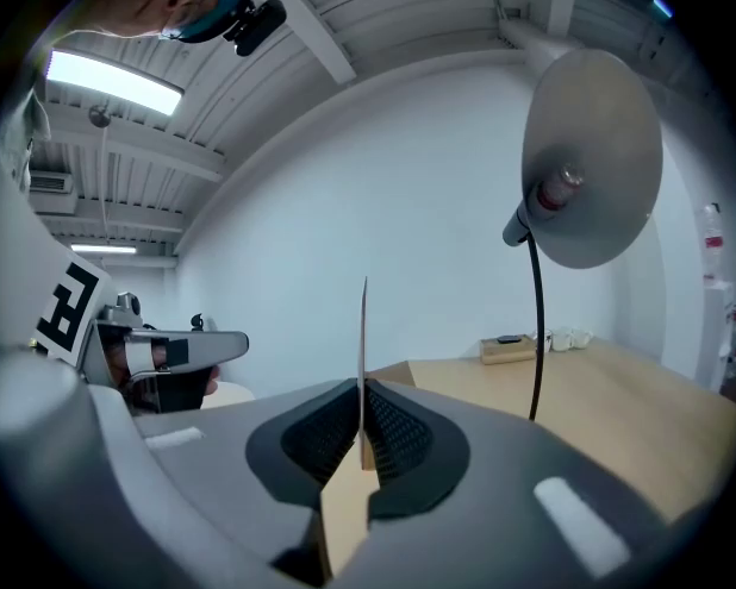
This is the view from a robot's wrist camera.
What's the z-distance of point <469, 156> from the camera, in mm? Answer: 730 mm
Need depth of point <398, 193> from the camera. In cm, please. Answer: 89.7 cm
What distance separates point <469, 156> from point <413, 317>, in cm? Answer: 91.5 cm
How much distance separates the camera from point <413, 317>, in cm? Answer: 91.1 cm
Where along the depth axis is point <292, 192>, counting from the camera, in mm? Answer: 1187 mm
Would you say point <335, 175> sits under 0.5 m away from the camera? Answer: Nope
